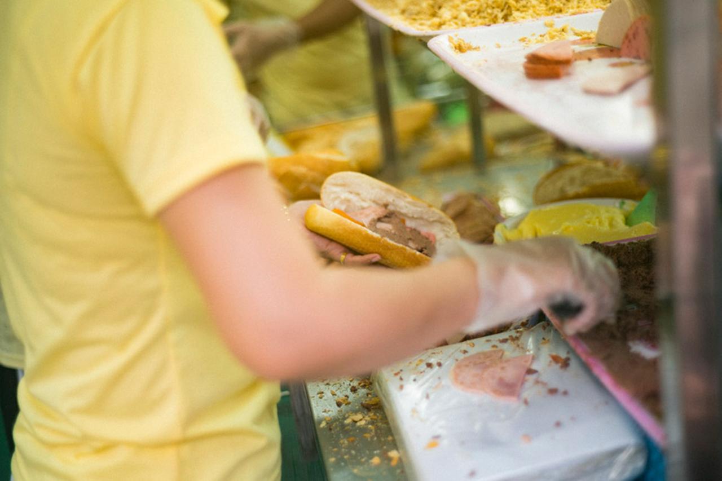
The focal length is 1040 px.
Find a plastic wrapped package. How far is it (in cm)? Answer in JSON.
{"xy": [510, 429], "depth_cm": 109.5}
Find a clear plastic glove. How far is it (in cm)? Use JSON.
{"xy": [539, 282], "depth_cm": 99.2}
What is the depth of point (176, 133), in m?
0.829
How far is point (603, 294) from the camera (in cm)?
103.3
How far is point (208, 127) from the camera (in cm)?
83.3
